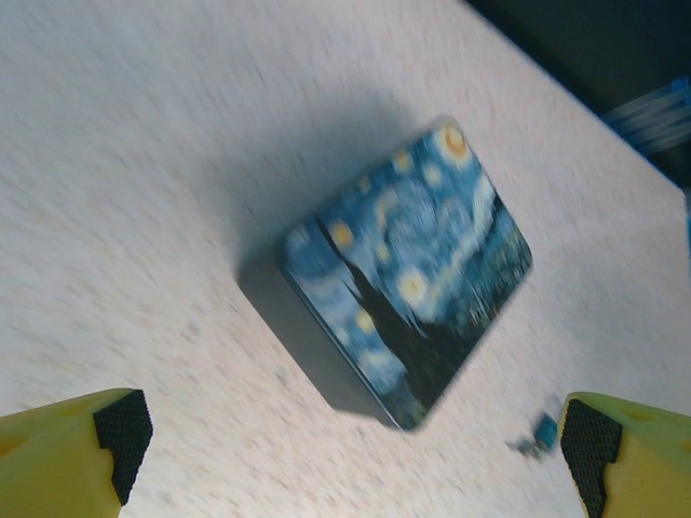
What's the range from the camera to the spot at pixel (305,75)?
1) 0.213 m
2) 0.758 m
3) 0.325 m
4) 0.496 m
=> 3) 0.325 m
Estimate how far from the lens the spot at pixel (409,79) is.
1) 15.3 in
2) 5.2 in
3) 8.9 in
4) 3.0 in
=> 1) 15.3 in
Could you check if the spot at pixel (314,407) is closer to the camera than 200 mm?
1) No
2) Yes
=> 1) No
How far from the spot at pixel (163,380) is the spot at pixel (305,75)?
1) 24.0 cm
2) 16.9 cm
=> 1) 24.0 cm
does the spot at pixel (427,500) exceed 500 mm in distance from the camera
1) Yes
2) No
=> 2) No
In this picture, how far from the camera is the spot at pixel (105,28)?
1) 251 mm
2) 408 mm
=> 1) 251 mm
